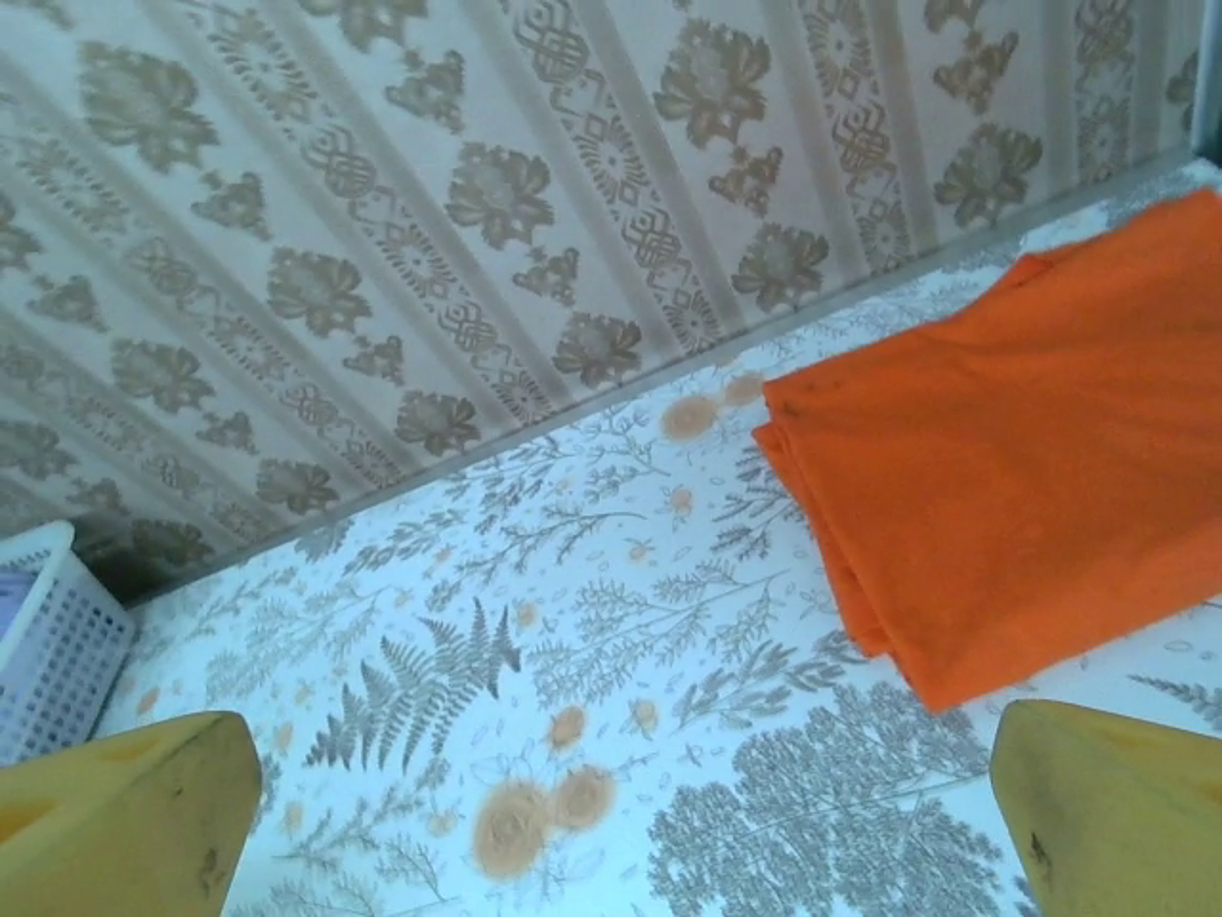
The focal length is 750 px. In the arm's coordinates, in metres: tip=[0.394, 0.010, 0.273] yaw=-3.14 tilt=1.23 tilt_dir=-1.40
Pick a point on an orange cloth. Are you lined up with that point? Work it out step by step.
Orange cloth: pixel (1003, 469)
Spot straight below the gripper: below the picture
Gap right in the picture ≈ 0.091 m
Gap up in the picture ≈ 0.200 m
Picture right, in the arm's axes = (cos(yaw), sin(yaw)) = (cos(-3.14), sin(-3.14)) = (-1.000, -0.002)
Picture up, in the arm's axes = (-sin(yaw), cos(yaw)) = (0.002, -1.000)
Move = gap right * picture right + gap up * picture up = 0.091 * (-1.000, -0.002) + 0.200 * (0.002, -1.000) = (-0.091, -0.200) m
Target = tip + move = (0.394, 0.010) + (-0.091, -0.200) = (0.303, -0.190) m
Distance to move = sqrt((-0.091)^2 + (-0.200)^2) = 0.220 m
Lined up (within 0.02 m)? 0.220 >= 0.02, so no
